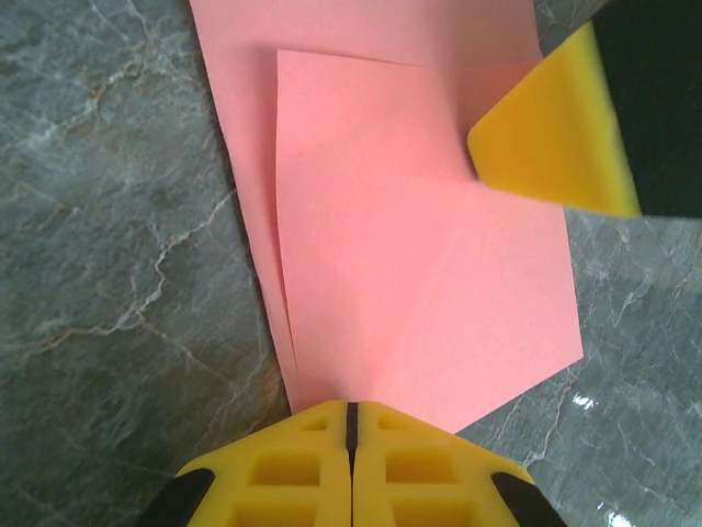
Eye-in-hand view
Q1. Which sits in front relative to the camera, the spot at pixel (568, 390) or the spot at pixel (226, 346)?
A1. Comparing the spot at pixel (568, 390) and the spot at pixel (226, 346), the smaller distance from the camera belongs to the spot at pixel (226, 346).

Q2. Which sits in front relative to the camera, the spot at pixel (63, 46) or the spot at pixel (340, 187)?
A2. Comparing the spot at pixel (63, 46) and the spot at pixel (340, 187), the smaller distance from the camera belongs to the spot at pixel (63, 46).

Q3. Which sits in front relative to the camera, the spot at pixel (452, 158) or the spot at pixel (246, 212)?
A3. Comparing the spot at pixel (452, 158) and the spot at pixel (246, 212), the smaller distance from the camera belongs to the spot at pixel (246, 212).

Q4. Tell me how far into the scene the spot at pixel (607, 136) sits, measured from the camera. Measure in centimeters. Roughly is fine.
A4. The camera sees the spot at pixel (607, 136) at a depth of 8 centimeters.

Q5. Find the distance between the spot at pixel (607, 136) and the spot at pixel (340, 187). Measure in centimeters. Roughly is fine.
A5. Between the spot at pixel (607, 136) and the spot at pixel (340, 187), the distance is 5 centimeters.

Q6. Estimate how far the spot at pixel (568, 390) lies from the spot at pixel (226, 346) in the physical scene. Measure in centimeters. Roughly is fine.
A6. The spot at pixel (226, 346) and the spot at pixel (568, 390) sit about 11 centimeters from each other.

